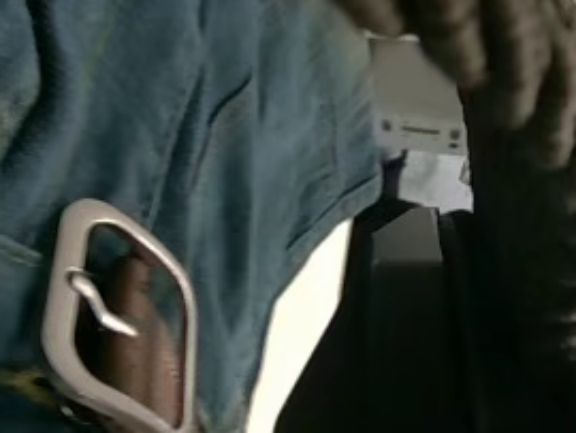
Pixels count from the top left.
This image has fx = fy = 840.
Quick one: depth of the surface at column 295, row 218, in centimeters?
Somewhere near 39.8cm.
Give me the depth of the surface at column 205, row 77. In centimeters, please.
Its depth is about 25.2cm.
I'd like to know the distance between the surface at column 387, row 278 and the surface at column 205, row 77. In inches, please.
About 7.4in, straight-line.
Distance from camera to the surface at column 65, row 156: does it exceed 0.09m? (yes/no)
yes
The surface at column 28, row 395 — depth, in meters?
Depth: 0.163m.
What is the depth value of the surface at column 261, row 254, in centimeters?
34.8cm, roughly.
